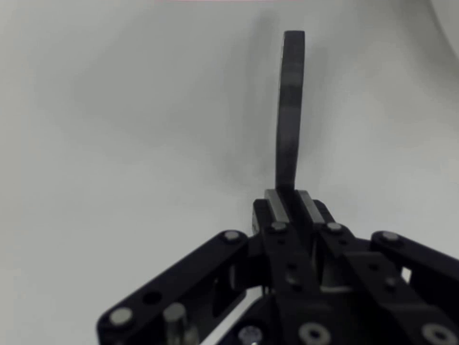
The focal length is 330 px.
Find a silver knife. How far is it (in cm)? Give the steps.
Position in the image: (290, 109)
Edge pixels: (284, 190), (294, 31)
Apparent size = √((294 - 284)² + (190 - 31)²) = 159 px
Actual size ≈ 7.7 cm
Depth = focal length × actual size / apparent size = 330 × 7.7 / 159 = 16.0 cm
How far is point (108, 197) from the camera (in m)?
0.187
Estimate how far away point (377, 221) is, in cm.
19.0
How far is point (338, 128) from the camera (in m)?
0.176
